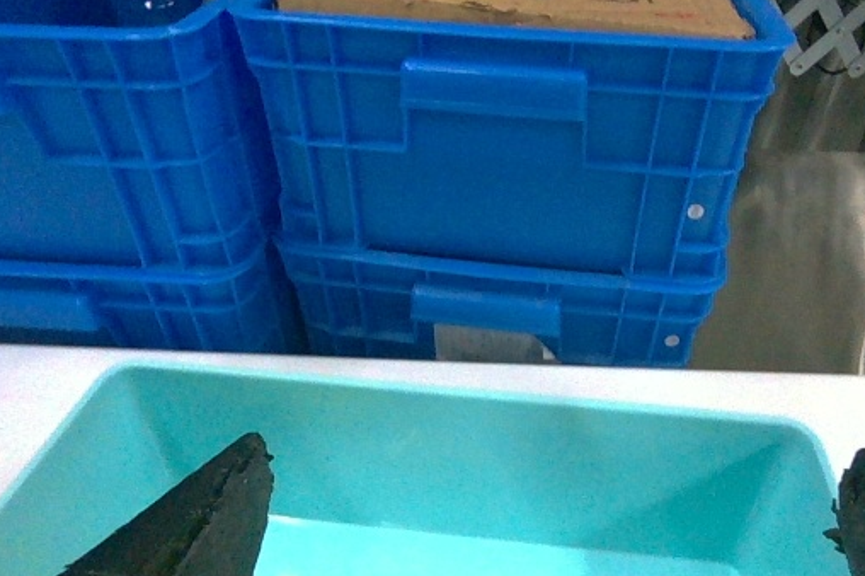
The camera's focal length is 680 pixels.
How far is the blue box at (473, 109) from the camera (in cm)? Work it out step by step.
Actual size ≈ 29.3 cm
Opposite edges: (270, 119), (768, 95)
Apparent size = sqrt((768 - 270)^2 + (119 - 95)^2) = 499 px
Depth = focal length * actual size / apparent size = 680 * 29.3 / 499 = 39.9 cm
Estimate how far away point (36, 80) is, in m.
0.368
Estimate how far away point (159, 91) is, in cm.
37.3
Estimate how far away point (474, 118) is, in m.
0.400
